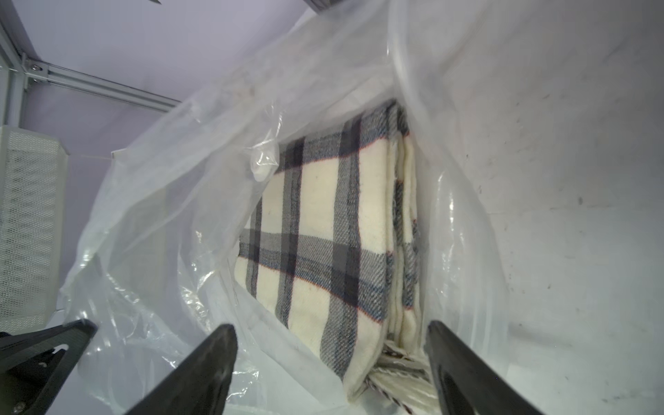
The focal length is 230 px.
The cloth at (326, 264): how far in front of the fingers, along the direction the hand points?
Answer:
5.4in ahead.
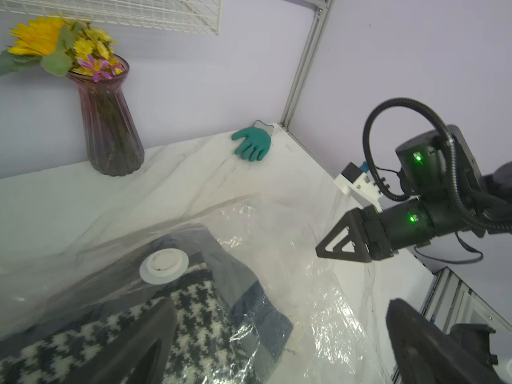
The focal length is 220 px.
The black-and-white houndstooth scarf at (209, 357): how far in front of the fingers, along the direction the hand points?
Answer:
2.5in ahead.
